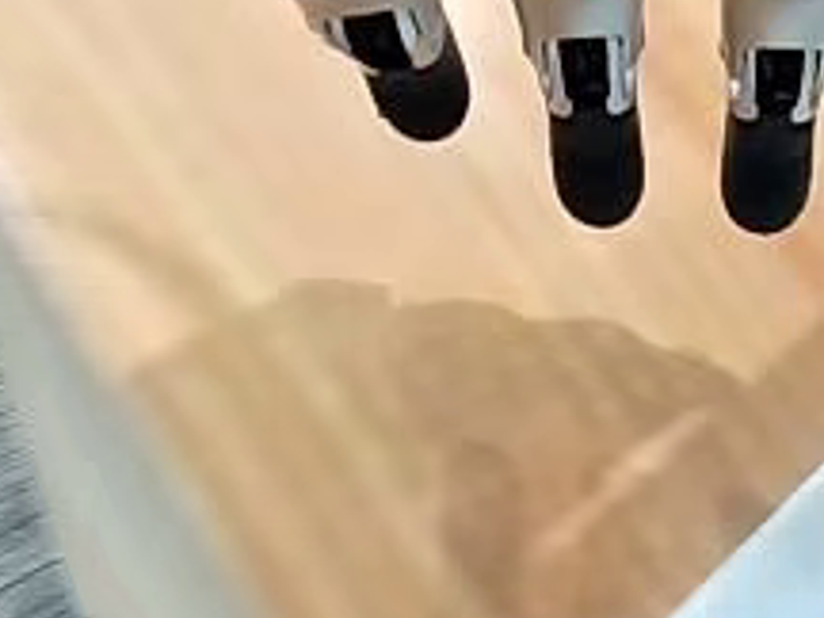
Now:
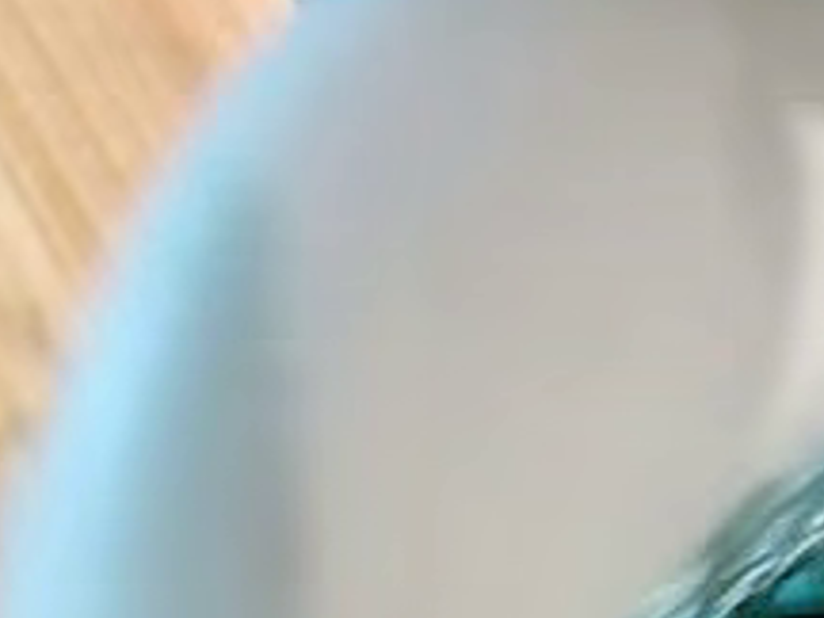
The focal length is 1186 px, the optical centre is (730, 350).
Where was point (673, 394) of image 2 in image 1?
out of view
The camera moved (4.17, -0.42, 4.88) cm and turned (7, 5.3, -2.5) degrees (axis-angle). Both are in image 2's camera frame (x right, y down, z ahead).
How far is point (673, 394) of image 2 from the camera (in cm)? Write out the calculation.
Same point in image 1: out of view, so can't triangulate
Depth by eye ≈ 6.7 cm
